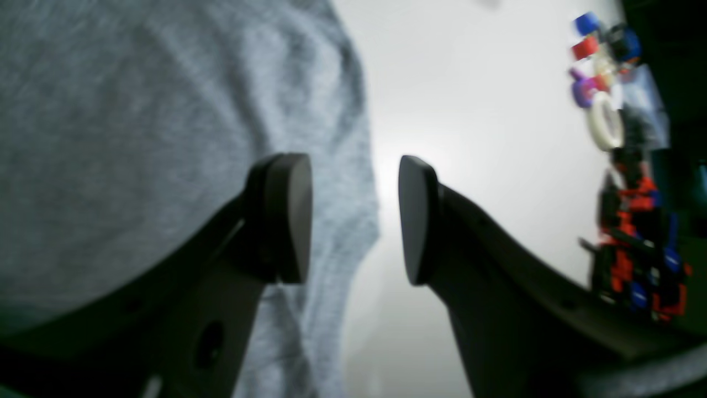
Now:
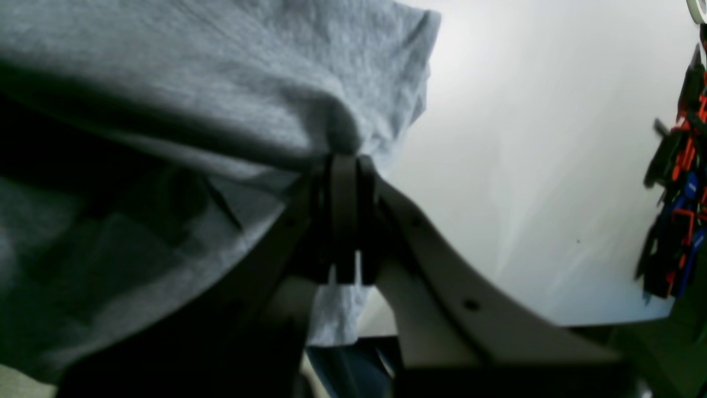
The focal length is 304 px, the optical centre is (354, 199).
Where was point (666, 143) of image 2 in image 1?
[598, 257]
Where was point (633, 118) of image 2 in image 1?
[566, 235]
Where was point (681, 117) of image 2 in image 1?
[605, 234]
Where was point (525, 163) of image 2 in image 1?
hidden
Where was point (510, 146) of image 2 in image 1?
hidden
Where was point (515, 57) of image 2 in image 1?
[460, 186]
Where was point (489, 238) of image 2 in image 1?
hidden
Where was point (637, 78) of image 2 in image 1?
[558, 203]
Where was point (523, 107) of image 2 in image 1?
hidden
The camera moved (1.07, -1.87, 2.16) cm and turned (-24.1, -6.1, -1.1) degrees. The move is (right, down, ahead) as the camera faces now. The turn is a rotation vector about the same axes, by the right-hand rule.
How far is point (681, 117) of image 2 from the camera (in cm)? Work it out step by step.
In image 1: (605, 234)
Lens distortion: too large to triangulate
Estimated depth ≈ 42.7 cm
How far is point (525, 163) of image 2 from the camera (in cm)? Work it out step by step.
In image 1: hidden, so can't triangulate
Estimated depth ≈ 29.8 cm
